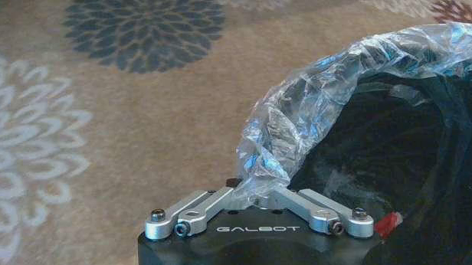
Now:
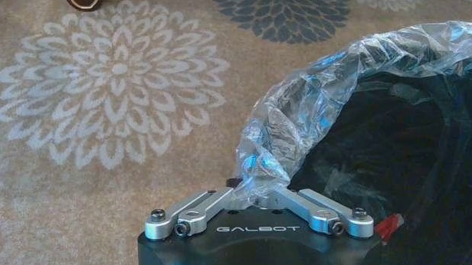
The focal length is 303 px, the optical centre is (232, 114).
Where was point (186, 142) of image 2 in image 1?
[42, 233]
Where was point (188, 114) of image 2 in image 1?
[43, 193]
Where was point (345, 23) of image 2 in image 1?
[221, 34]
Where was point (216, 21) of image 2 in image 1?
[70, 62]
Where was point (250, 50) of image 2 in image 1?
[116, 91]
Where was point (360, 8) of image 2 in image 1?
[235, 12]
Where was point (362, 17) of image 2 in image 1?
[238, 23]
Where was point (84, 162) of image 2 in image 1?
out of view
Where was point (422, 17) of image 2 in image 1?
[299, 11]
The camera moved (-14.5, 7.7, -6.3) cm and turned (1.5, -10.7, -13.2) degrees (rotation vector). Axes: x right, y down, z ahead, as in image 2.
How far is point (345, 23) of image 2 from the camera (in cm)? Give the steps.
Match in image 1: (221, 34)
Lens distortion: small
With the camera's turn undone = (221, 34) rotated by (-1.5, 10.7, 13.2) degrees = (295, 47)
Shift in x = 295 - 345 = -50 px
Pixels from centre = 295 - 232 = 63 px
Depth = (focal length * move right - pixels from centre * move ahead) / shift = (303 * (-14.5) - 63 * (-6.3)) / (-50) = (-4393.5 - (-396.9)) / (-50) = -3996.6 / (-50) = 79.9 cm
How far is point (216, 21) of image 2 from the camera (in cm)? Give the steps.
Match in image 1: (70, 62)
Lens distortion: small
With the camera's turn undone = (70, 62) rotated by (-1.5, 10.7, 13.2) degrees = (151, 47)
Shift in x = 151 - 216 = -65 px
Pixels from centre = 151 - 232 = -81 px
Depth = (focal length * move right - pixels from centre * move ahead) / shift = (303 * (-14.5) - (-81) * (-6.3)) / (-65) = (-4393.5 - 510.3) / (-65) = -4903.8 / (-65) = 75.4 cm
